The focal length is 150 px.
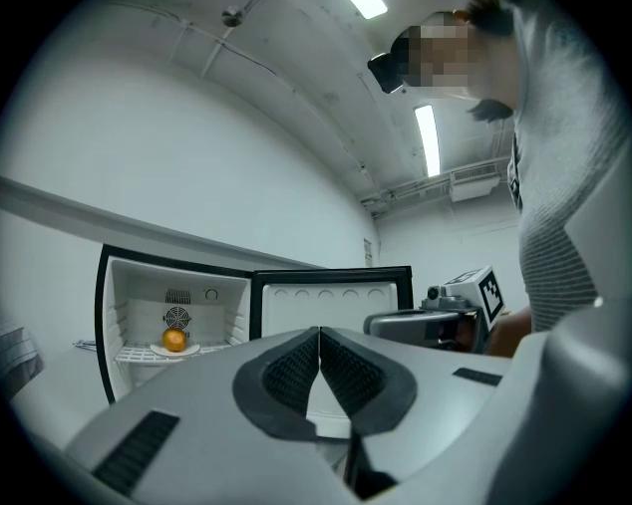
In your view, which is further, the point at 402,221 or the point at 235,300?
the point at 402,221

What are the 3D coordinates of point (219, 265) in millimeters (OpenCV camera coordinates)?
(-647, 88, 912)

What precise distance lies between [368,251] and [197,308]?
269.3cm

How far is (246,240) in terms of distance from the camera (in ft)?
3.389

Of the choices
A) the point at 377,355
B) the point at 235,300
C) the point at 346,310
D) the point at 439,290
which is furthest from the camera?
the point at 235,300

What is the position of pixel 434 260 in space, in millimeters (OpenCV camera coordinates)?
(2294, 159, 2484)

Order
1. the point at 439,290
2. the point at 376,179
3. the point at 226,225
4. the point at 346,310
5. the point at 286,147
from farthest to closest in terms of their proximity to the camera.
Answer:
the point at 376,179 → the point at 286,147 → the point at 226,225 → the point at 346,310 → the point at 439,290

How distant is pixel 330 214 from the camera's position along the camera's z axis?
195.7cm

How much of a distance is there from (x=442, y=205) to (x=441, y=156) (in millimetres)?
1063

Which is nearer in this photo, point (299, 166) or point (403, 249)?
point (299, 166)

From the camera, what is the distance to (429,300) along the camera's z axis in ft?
0.587

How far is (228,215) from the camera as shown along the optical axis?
95.2cm

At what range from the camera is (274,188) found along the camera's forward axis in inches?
51.41

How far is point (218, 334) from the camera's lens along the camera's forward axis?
0.476 meters

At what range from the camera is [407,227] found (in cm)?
292.0

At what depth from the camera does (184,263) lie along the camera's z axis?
0.298 metres

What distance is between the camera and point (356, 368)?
65 mm

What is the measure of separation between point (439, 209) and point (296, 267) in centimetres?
312.2

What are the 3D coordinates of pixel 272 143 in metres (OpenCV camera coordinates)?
(-0.464, -1.162, 1.367)

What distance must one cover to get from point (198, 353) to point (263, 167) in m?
1.424

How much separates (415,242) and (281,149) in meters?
2.912

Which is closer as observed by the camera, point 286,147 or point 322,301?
point 322,301

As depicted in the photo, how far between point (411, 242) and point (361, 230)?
118.4cm
